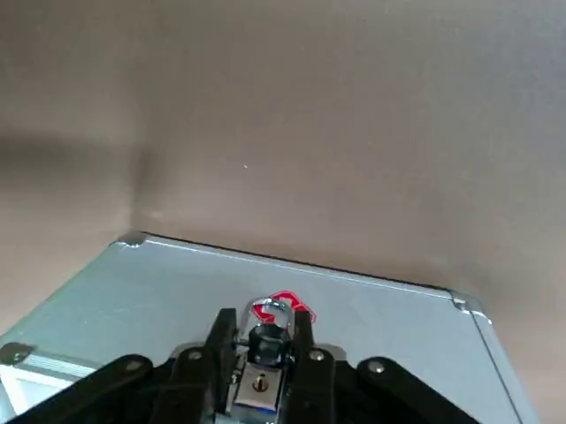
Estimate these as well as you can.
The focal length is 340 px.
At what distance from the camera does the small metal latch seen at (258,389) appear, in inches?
about 4.9 in
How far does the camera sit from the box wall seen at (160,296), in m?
about 0.194 m
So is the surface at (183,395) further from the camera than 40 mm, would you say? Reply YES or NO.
YES
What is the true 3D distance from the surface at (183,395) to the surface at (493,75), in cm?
about 19.9 cm
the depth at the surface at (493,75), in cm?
about 17.6 cm
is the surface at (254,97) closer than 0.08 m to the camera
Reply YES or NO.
NO
